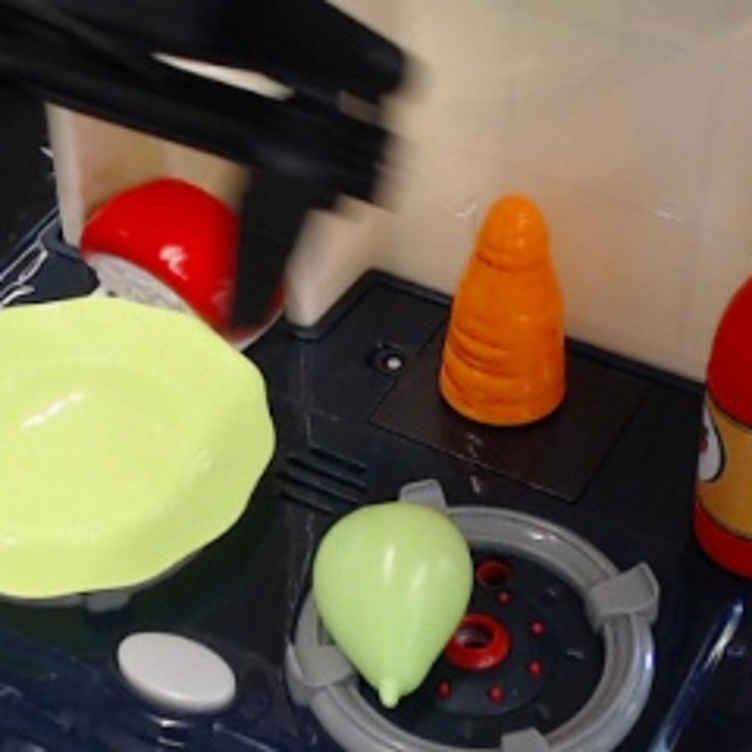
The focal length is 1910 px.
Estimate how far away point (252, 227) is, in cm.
35.9
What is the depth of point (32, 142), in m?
0.390
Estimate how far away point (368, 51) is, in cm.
34.2
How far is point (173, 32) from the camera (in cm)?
33.4
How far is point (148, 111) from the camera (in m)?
0.358
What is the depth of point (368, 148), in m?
0.352
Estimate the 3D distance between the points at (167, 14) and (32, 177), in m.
0.077
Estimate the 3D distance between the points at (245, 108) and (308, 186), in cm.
2.1
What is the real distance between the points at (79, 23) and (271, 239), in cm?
5.3
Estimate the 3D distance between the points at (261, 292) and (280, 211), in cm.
2.4
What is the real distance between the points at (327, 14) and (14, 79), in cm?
6.3
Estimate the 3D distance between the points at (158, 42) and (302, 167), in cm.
3.4
